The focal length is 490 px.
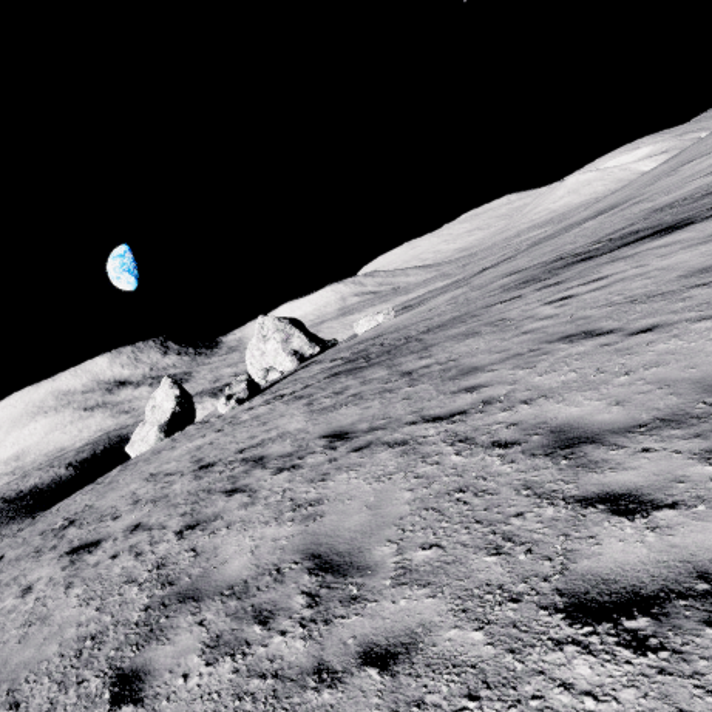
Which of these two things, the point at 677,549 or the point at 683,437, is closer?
the point at 677,549

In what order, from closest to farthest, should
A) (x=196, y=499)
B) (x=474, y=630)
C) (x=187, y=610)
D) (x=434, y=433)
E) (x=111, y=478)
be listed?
1. (x=474, y=630)
2. (x=187, y=610)
3. (x=434, y=433)
4. (x=196, y=499)
5. (x=111, y=478)

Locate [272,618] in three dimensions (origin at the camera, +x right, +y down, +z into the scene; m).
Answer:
(-0.70, 2.19, 3.88)

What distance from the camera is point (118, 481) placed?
16286mm

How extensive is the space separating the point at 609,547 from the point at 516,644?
96 cm

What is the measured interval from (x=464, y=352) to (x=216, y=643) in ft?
25.9

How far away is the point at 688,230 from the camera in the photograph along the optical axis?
41.7ft

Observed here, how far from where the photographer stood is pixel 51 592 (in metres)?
6.81

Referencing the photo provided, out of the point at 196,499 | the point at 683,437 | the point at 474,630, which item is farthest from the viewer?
the point at 196,499

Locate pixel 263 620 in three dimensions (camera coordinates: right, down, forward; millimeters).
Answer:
(-780, 2222, 3905)

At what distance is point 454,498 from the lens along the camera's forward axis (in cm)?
462

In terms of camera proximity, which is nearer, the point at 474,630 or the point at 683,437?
the point at 474,630

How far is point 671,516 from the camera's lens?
3.31 meters

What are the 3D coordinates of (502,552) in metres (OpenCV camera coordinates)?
(1.05, 1.44, 3.59)

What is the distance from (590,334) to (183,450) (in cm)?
1302

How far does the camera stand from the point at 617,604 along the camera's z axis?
2772mm

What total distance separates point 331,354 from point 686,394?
2441 cm

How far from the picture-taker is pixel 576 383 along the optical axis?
20.2ft

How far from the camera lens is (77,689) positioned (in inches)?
155

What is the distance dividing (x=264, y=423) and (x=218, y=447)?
1.42 metres

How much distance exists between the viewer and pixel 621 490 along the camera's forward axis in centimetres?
378

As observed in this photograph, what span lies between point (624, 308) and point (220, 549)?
7350mm

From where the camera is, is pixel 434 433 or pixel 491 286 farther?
pixel 491 286
